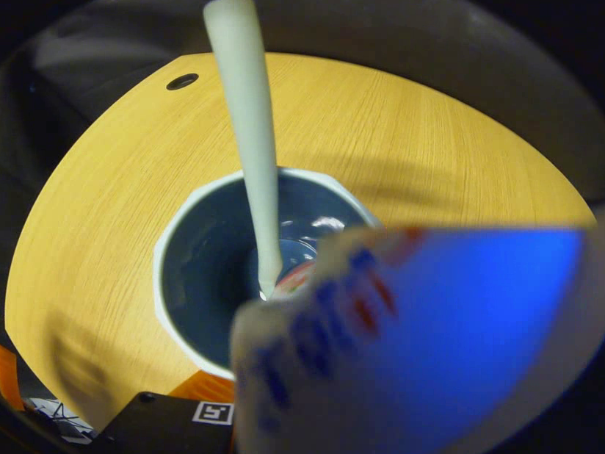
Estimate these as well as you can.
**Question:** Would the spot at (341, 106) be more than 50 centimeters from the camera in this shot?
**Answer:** No

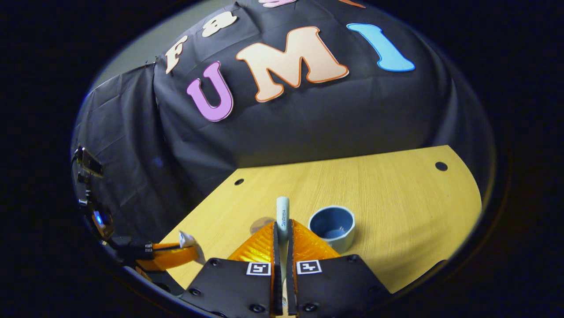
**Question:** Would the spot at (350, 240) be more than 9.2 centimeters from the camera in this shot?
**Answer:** Yes

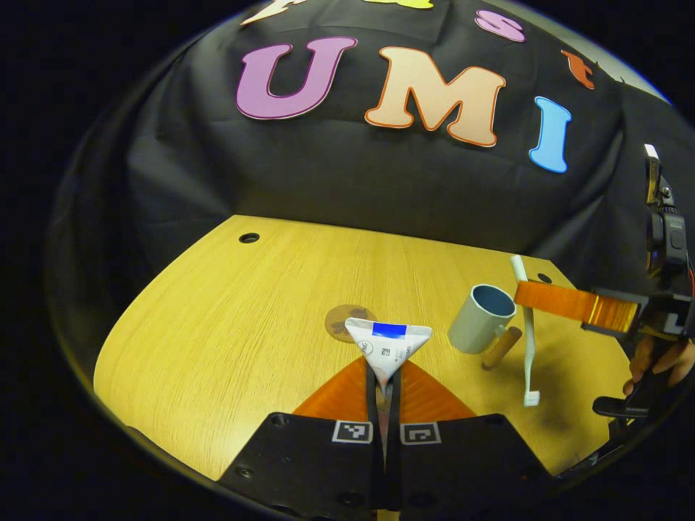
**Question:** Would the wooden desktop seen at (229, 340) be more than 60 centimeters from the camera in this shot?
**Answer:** No

